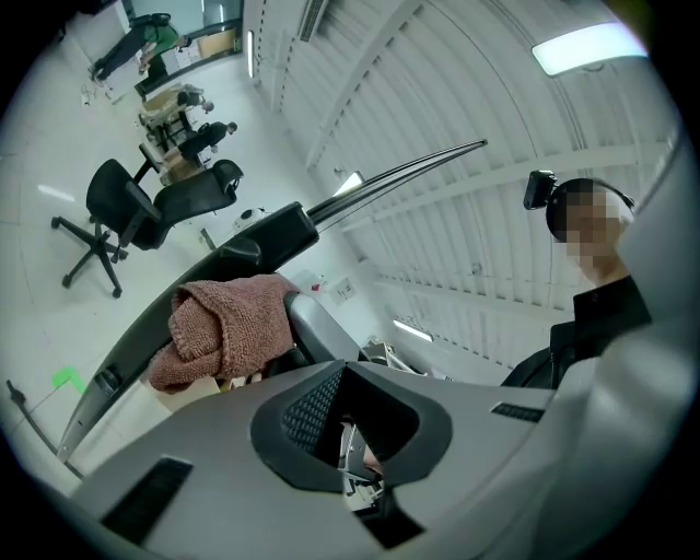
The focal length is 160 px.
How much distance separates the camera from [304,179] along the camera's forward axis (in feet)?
10.66

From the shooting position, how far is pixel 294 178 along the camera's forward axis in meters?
3.16

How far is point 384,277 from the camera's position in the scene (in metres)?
3.94

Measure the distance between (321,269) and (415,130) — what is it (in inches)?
118.71

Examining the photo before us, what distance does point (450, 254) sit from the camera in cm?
192.5

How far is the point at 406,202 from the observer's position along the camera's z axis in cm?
193.7

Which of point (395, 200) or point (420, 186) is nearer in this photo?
point (420, 186)

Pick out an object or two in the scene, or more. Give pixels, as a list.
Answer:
- cloth (220,326)

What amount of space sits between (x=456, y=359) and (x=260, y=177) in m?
5.51

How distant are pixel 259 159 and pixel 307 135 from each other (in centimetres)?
111.3

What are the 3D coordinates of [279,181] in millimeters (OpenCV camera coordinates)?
(-1408, -2000, 3033)

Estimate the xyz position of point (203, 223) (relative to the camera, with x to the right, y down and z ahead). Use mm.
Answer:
(-2594, -964, 2374)

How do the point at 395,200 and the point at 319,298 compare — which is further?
the point at 319,298

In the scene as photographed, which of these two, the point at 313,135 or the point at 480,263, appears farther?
the point at 313,135

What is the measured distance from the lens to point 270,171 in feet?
9.60

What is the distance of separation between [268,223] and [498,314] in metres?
2.45

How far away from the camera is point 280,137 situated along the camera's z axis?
2858mm

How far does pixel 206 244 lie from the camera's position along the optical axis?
256.0 centimetres
